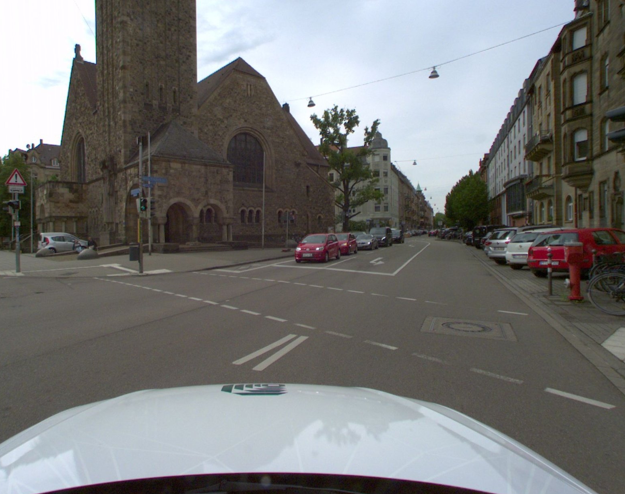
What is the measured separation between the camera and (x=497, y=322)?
23.3 feet

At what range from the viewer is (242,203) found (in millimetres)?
40435

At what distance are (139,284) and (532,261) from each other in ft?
39.7

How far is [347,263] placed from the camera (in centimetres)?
1916

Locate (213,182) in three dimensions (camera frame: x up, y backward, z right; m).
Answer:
(5.03, -29.62, -7.88)

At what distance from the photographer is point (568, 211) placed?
34148 millimetres

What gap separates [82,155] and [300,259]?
32.9 meters

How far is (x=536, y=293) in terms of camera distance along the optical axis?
398 inches

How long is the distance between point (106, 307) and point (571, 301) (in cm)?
952

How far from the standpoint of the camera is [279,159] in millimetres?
44357

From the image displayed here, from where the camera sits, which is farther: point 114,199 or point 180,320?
point 114,199

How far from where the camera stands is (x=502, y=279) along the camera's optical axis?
13588 millimetres

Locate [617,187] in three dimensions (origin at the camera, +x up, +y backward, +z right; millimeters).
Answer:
(3252, -24408, 16231)

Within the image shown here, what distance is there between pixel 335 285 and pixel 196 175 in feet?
67.2

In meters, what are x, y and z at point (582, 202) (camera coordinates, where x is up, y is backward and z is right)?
(3.14, -30.67, 18.27)

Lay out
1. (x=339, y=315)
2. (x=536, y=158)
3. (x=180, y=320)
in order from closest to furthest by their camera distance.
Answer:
(x=180, y=320)
(x=339, y=315)
(x=536, y=158)

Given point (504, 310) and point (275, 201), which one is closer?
point (504, 310)

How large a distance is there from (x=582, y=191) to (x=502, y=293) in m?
24.5

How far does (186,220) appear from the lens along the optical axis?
33699 mm

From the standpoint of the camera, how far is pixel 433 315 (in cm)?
748

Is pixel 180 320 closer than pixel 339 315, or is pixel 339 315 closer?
pixel 180 320

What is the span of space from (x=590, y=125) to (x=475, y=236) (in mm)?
9953

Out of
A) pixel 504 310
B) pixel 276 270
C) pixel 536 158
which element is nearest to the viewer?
pixel 504 310
